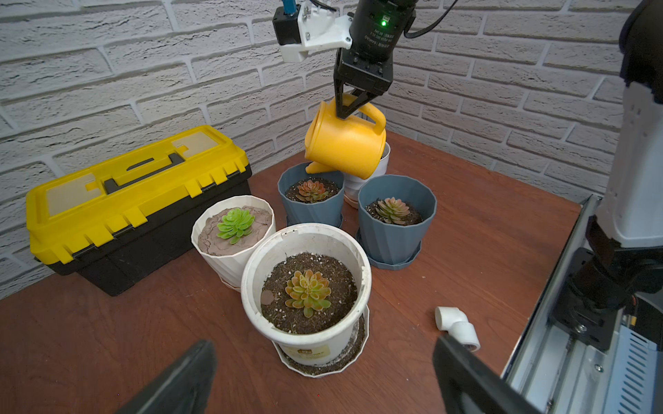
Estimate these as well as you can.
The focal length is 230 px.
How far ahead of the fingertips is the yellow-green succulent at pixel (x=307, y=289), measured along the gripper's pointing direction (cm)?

About 17.0 centimetres.

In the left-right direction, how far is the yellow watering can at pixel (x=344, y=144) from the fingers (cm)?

Right by 2.8 centimetres.

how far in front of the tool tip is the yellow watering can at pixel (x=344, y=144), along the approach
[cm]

About 31.6 centimetres.

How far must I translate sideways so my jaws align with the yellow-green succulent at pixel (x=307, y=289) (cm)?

Left by 2.5 centimetres.

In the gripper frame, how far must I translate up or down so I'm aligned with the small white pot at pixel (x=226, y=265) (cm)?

Down by 14.3 centimetres.

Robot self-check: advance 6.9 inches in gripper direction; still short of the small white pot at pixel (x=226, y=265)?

Yes.

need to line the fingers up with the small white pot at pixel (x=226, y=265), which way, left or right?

Left.

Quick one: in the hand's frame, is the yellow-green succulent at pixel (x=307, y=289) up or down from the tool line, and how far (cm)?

Down by 13.5 centimetres.

